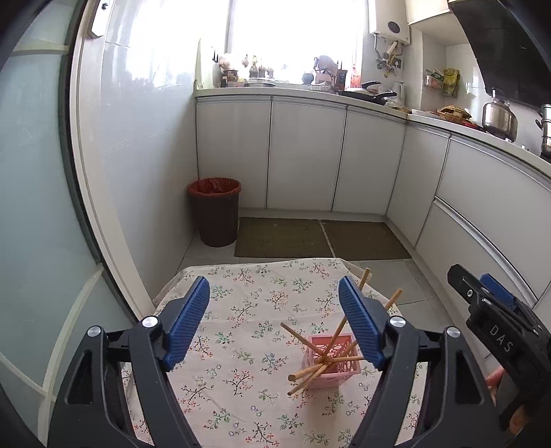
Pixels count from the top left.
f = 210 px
Question: Depth to pixel (428, 121), please. Roughly is fine. Spell it out.
Answer: Seventy-seven centimetres

Question: How far away from the viewer does the table at pixel (241, 293) sit? Roughly is fine. Spell it out.
Answer: Forty-nine centimetres

Question: Tell me the distance from the viewpoint to pixel (213, 69). Roughly is fine. Spell it out.
Answer: One hundred eight centimetres

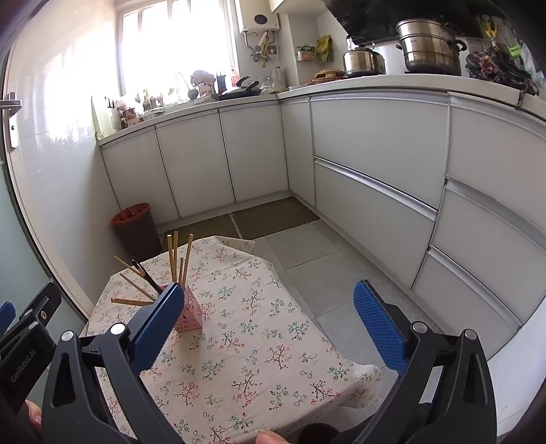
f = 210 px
Question: Depth to pixel (228, 346), please. Roughly is fine. Spell it out.
Answer: Thirty-nine centimetres

Question: How far away from the viewer does the flower-patterned counter cloth at pixel (246, 359) sit? Roughly is fine. Spell it out.
Answer: Thirty-six centimetres

Question: Tell me the distance from the viewpoint to the pink perforated plastic holder at pixel (188, 314). Roughly is fine. Spell it out.
Answer: Forty-one centimetres

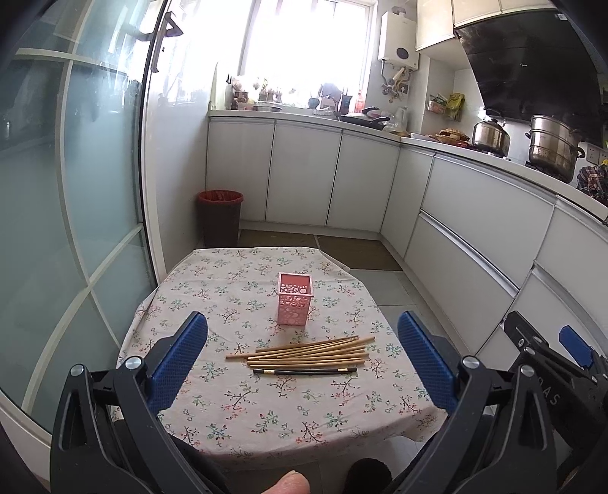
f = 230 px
Question: Depth to the red-lined bin at pixel (219, 216), please. Roughly is fine. Spell it out.
Answer: One hundred seventeen centimetres

Question: How far away from the viewer does pixel (324, 447) sit? Roughly is fine. Spell it out.
Answer: Twenty-nine centimetres

Question: Tell me the distance from the viewpoint to the floral cloth at pixel (236, 402). Roughly is fine. Spell it out.
Answer: Thirty-four centimetres

